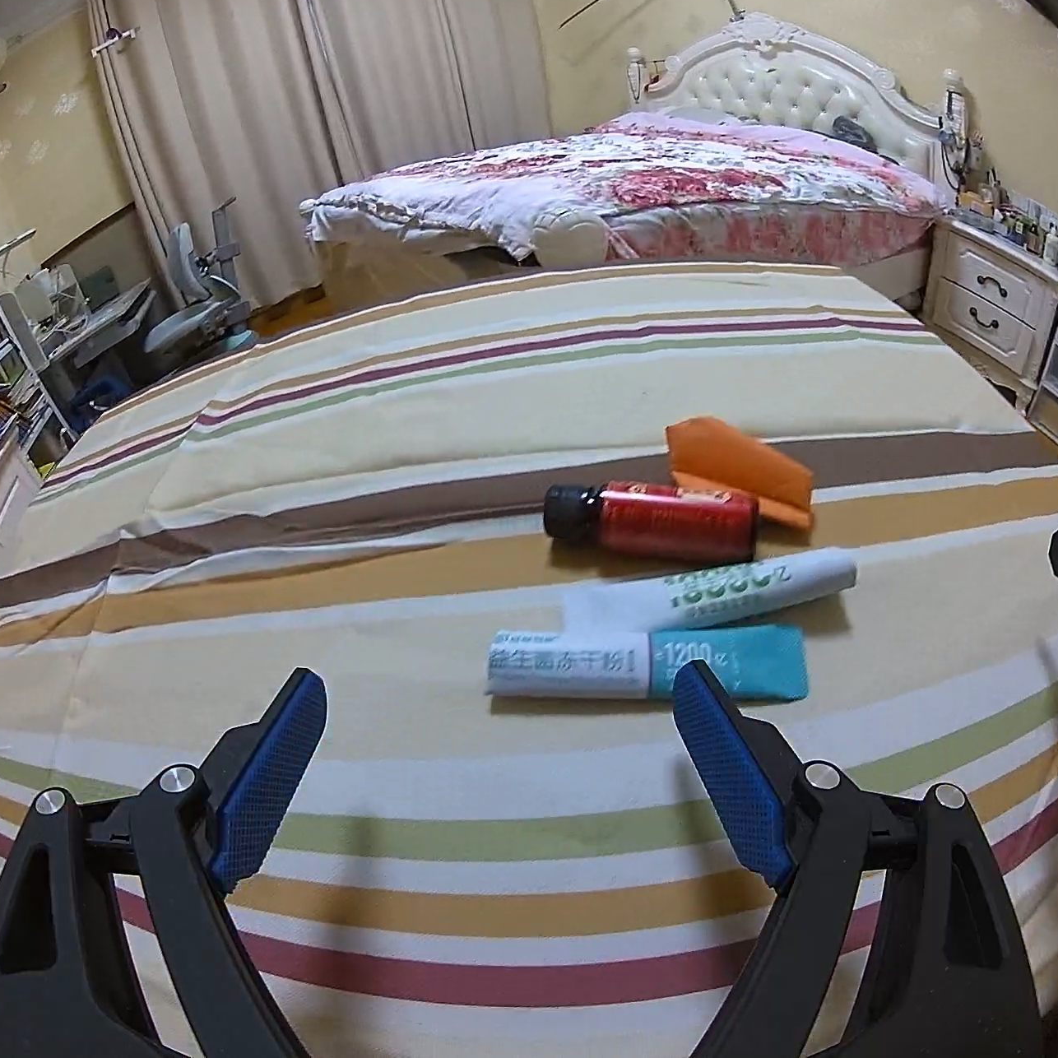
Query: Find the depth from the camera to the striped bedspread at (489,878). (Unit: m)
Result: 0.109 metres
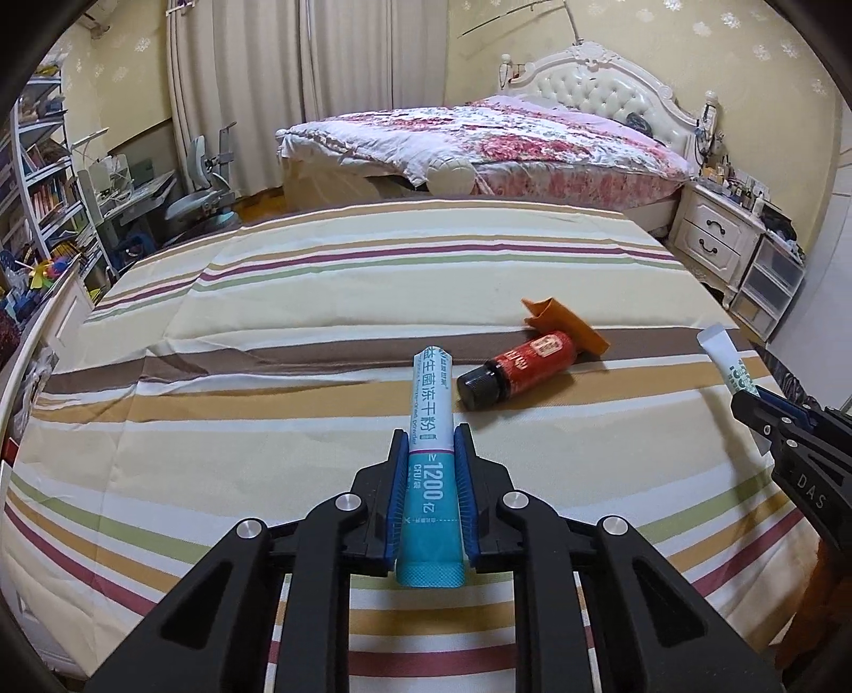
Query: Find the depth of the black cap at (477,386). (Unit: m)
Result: 0.161 metres
